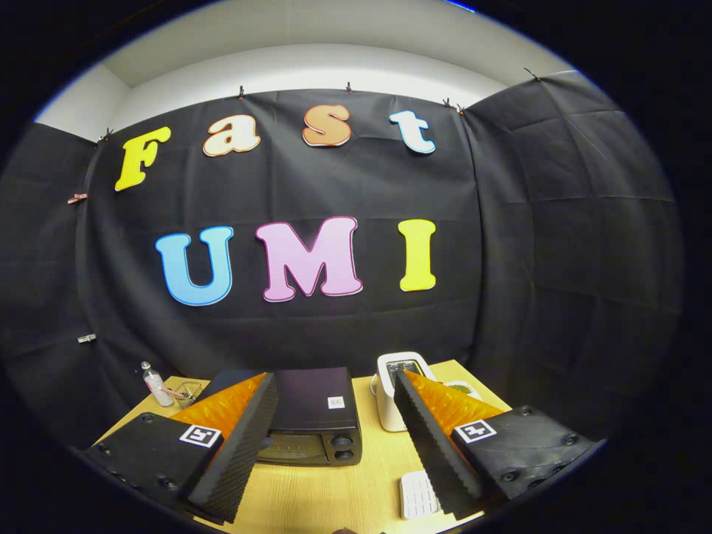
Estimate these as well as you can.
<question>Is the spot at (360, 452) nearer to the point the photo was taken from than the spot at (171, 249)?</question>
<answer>Yes.</answer>
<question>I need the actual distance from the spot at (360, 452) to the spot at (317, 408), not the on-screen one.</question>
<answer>0.131 metres.</answer>
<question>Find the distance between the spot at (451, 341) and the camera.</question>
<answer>0.997 metres.</answer>
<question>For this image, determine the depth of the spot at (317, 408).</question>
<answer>0.351 metres.</answer>
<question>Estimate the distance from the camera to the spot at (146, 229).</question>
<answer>0.663 metres.</answer>
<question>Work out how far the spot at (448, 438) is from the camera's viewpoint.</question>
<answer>0.064 metres.</answer>
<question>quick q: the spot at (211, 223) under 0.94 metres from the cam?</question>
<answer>Yes.</answer>
